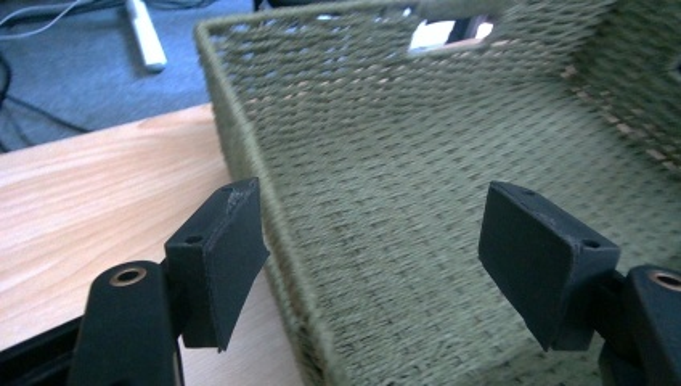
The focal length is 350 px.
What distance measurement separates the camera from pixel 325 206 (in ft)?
0.85

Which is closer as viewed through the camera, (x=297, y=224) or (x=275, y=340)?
(x=275, y=340)

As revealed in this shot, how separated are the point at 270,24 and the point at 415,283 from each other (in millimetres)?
184

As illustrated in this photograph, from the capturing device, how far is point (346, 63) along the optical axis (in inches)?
9.78

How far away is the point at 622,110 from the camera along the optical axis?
1.119ft

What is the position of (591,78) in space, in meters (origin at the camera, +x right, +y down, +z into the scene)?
(0.262, -0.119, 0.358)

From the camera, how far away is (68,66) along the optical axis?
4.120 feet

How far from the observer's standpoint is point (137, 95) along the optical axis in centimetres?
120.2

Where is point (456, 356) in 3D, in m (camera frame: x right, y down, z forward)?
(0.070, 0.097, 0.205)

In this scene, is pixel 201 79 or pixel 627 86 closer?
pixel 627 86

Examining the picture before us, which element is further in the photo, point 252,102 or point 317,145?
point 317,145

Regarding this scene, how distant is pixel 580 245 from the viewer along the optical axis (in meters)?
0.07

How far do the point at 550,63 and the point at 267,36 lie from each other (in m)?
0.31

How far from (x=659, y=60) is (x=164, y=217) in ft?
1.42

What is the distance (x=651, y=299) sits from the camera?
60 millimetres

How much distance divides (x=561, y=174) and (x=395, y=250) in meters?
0.18

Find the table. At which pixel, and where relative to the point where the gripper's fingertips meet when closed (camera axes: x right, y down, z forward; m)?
[98,184], offset (-0.191, -0.013, 0.147)

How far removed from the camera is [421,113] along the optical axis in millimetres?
333
